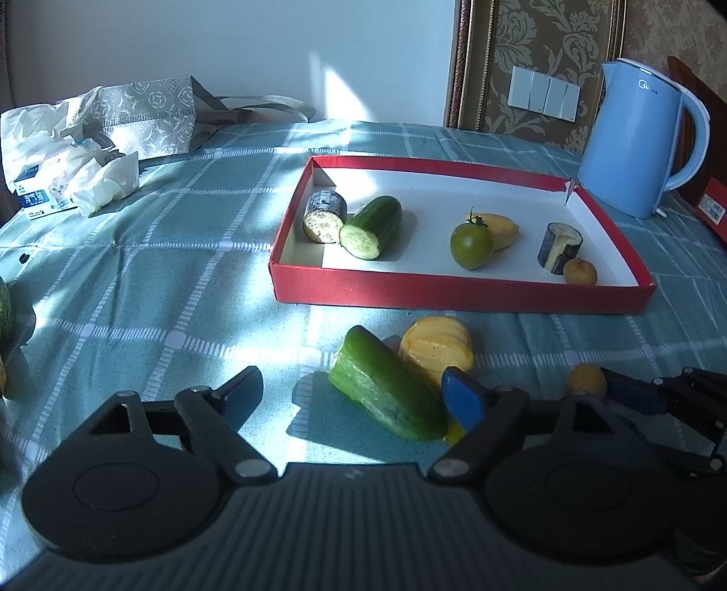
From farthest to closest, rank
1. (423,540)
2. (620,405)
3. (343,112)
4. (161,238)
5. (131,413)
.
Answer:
(343,112)
(161,238)
(620,405)
(131,413)
(423,540)

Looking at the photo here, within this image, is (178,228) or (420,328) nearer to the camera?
(420,328)

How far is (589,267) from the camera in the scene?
0.23 meters

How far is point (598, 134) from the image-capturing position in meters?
0.38

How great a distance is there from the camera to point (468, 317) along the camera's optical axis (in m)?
0.22

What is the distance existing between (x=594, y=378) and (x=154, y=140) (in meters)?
0.57

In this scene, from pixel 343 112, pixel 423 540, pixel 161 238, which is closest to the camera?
pixel 423 540

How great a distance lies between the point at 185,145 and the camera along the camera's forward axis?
1.331 feet

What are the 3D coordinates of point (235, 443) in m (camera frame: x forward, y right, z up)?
(0.068, -0.027, -0.035)

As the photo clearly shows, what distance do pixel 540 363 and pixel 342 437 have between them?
0.14 m

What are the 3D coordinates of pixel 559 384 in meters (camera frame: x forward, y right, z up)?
(0.183, 0.133, -0.062)

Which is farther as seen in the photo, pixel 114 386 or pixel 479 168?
pixel 479 168

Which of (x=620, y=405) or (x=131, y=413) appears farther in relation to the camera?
(x=620, y=405)

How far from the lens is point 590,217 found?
303 millimetres

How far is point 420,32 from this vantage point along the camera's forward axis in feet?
1.75

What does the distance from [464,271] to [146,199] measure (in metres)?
0.35

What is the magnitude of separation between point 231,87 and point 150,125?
0.31 m

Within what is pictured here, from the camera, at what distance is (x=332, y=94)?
2.156 feet

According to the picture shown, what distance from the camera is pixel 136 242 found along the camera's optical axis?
0.28m

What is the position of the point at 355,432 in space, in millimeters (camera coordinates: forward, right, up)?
(164, 2, -75)

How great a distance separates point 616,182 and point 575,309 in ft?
1.04

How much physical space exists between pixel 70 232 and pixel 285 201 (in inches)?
10.64

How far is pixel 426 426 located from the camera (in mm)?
146
